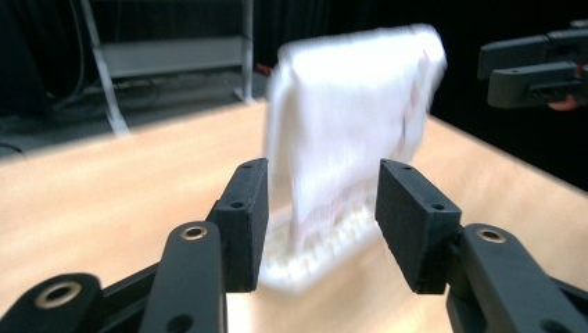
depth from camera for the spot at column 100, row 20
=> Maybe 1496 mm.
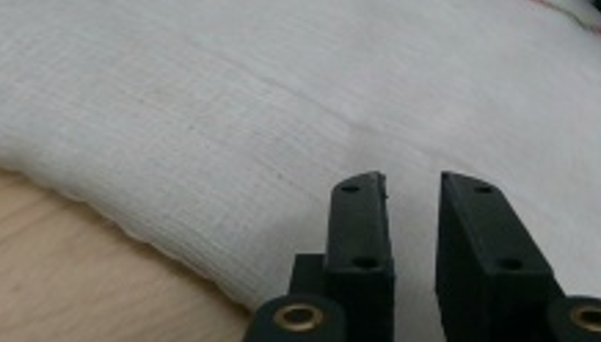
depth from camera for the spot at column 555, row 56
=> Maybe 167 mm.
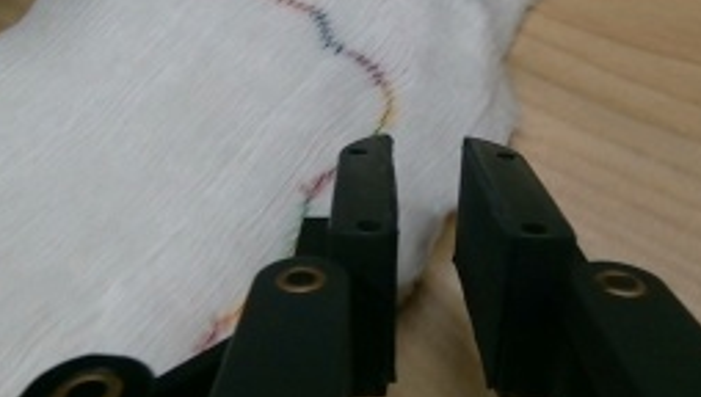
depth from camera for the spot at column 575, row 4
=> Maybe 155 mm.
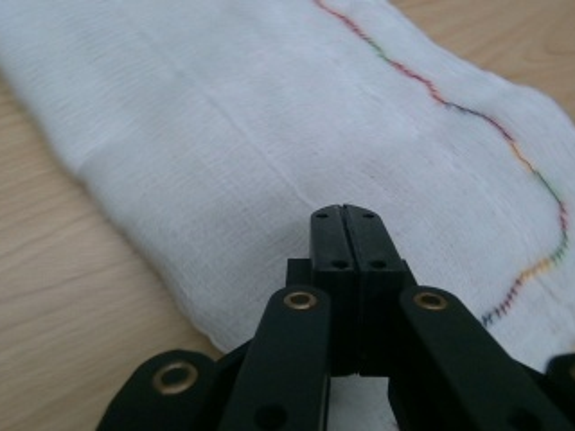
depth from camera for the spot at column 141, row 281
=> Maybe 141 mm.
